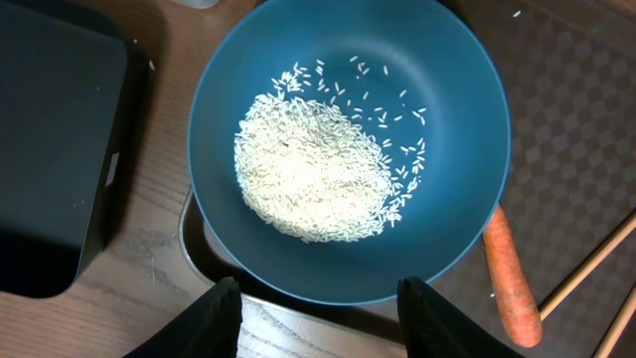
How far are you from the black tray at (563,54)? Measure from the fingertips. (in mm) Number only.
276

Side of the blue bowl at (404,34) with respect to the end effector: left or right?
right

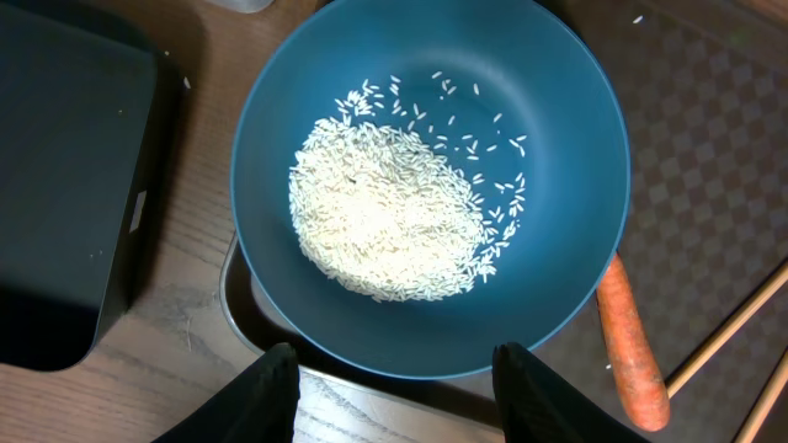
How far are you from the blue bowl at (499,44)? Measure from the fingertips. (in mm) Number only.
185

